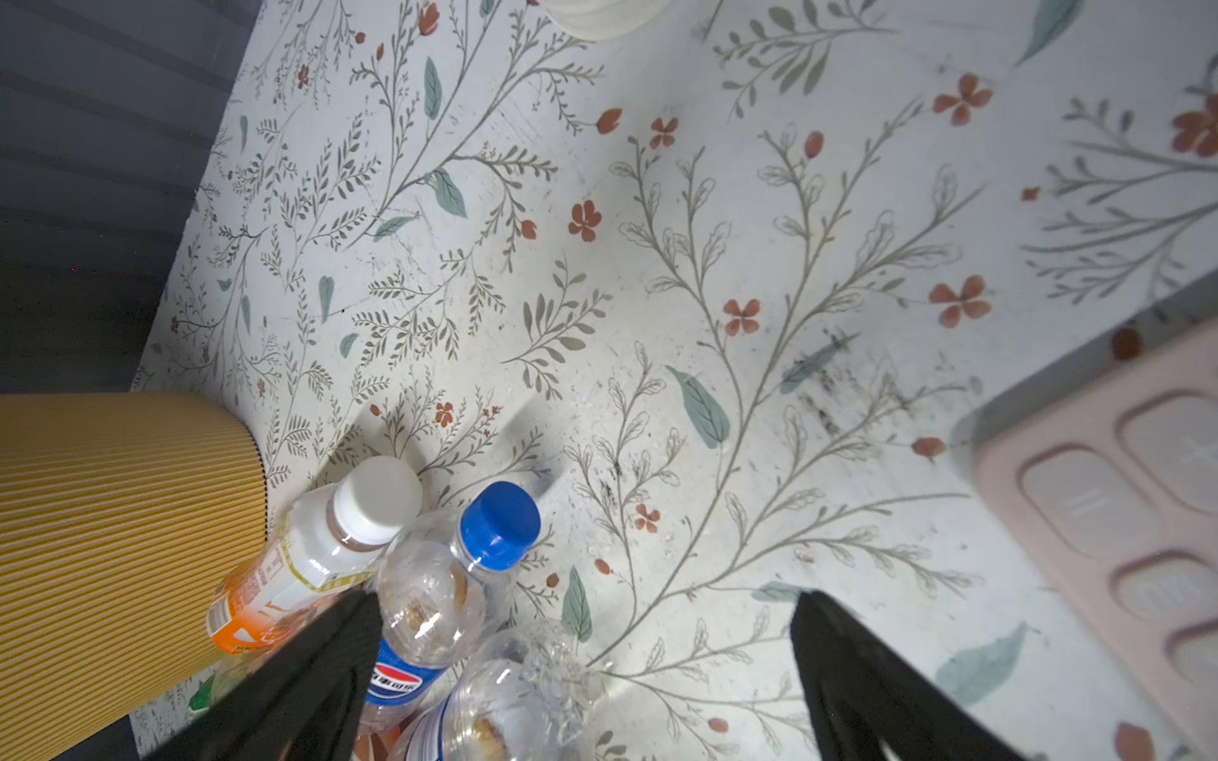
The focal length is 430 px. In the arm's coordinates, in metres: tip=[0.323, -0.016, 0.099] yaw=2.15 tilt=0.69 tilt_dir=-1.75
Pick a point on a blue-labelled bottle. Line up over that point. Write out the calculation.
Blue-labelled bottle: at (446, 577)
Where the gripper would land: (697, 502)
Gap right in the picture ≈ -0.098 m
Gap up in the picture ≈ -0.034 m
Picture right, in the arm's axes = (cos(yaw), sin(yaw)) = (cos(2.15), sin(2.15)) = (-0.547, 0.837)
Picture up, in the arm's axes = (-sin(yaw), cos(yaw)) = (-0.837, -0.547)
Move = gap right × picture right + gap up × picture up = -0.098 × (-0.547, 0.837) + (-0.034) × (-0.837, -0.547) = (0.082, -0.063) m
Target = tip + move = (0.323, -0.016) + (0.082, -0.063) = (0.405, -0.079) m
Distance to move = √(0.082² + (-0.063)²) = 0.103 m
Lined up to begin with (within 0.02 m)? 0.103 ≥ 0.02, so no
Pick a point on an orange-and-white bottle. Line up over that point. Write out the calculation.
Orange-and-white bottle: at (332, 537)
Where the gripper would land: (697, 502)
Gap right in the picture ≈ -0.173 m
Gap up in the picture ≈ -0.029 m
Picture right, in the arm's axes = (cos(yaw), sin(yaw)) = (cos(2.15), sin(2.15)) = (-0.547, 0.837)
Picture up, in the arm's axes = (-sin(yaw), cos(yaw)) = (-0.837, -0.547)
Move = gap right × picture right + gap up × picture up = -0.173 × (-0.547, 0.837) + (-0.029) × (-0.837, -0.547) = (0.119, -0.129) m
Target = tip + move = (0.323, -0.016) + (0.119, -0.129) = (0.442, -0.145) m
Distance to move = √(0.119² + (-0.129)²) = 0.176 m
Lined up to begin with (within 0.02 m)? 0.176 ≥ 0.02, so no
